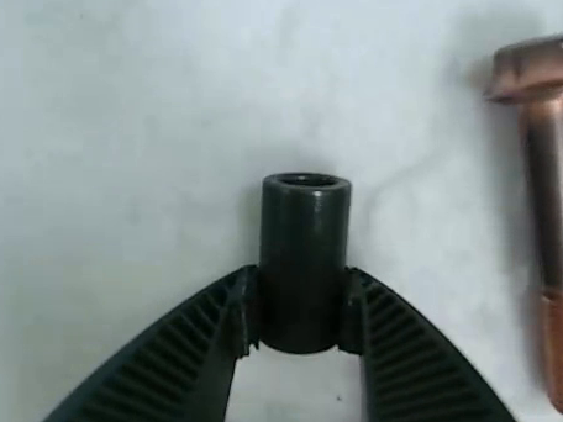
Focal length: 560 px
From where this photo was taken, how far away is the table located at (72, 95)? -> I'd say 133 mm.
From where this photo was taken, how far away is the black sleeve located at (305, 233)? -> I'd say 119 mm.
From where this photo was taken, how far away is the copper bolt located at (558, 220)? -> I'd say 115 mm.
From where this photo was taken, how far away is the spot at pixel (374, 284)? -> I'd say 123 mm.
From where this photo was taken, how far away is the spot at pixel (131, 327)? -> I'd say 146 mm.
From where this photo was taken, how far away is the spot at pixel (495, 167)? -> I'd say 122 mm.
